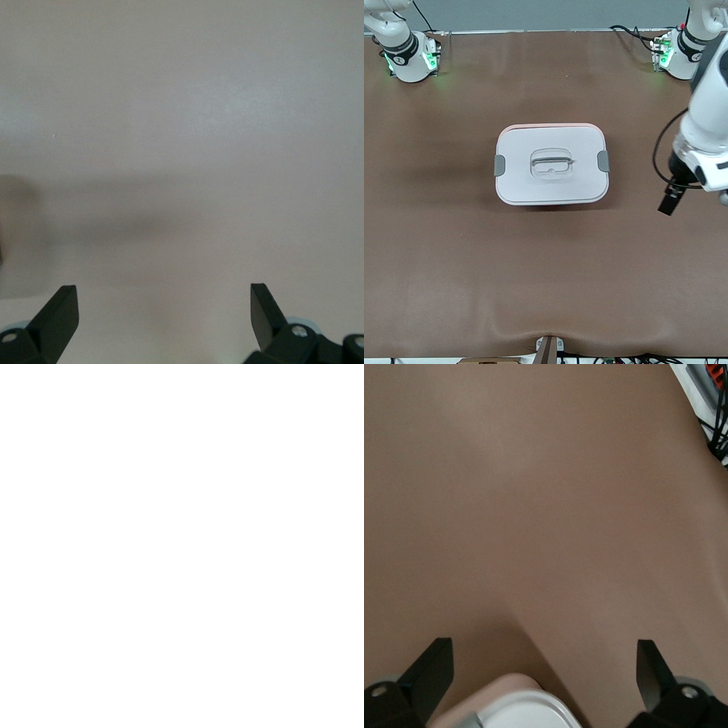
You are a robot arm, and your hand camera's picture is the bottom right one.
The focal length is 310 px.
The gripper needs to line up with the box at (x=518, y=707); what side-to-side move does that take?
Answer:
left 1.7 inches
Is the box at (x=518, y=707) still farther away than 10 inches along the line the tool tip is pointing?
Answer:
no
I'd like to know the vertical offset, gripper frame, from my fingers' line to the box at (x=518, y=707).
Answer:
down 6.0 inches
